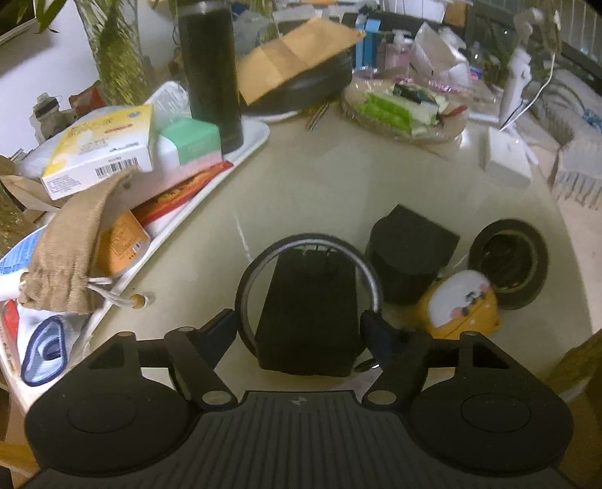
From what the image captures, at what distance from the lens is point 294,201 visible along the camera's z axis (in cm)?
27.9

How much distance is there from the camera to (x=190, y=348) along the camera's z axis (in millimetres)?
86

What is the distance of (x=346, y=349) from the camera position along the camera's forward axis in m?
0.13

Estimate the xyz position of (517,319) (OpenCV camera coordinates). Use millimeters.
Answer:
(189, 59, 182)

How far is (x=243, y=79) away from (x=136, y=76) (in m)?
0.16

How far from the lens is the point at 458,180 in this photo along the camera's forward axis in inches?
12.08

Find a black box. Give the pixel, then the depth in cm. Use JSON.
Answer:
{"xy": [309, 320], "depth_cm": 14.1}

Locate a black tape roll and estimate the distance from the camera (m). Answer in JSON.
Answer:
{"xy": [508, 263], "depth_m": 0.167}

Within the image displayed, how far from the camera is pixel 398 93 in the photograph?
0.41m

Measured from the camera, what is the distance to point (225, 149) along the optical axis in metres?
0.33

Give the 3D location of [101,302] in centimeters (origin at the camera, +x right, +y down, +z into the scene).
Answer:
(-14.9, 3.9, 17.0)

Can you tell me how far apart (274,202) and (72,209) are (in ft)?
0.62

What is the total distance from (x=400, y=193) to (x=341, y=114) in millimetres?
224

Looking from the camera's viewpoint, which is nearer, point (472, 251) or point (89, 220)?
point (89, 220)

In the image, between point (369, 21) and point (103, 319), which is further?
point (369, 21)

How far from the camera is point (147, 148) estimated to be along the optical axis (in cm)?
20.0

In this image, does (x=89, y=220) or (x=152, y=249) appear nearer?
(x=89, y=220)

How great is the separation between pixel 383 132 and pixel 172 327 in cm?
36.7

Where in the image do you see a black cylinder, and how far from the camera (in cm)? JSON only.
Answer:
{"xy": [410, 256], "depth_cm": 17.6}

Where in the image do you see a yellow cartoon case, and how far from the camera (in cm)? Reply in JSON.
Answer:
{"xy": [463, 309], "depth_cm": 14.6}

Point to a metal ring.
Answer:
(371,275)

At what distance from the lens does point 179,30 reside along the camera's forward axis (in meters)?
0.22
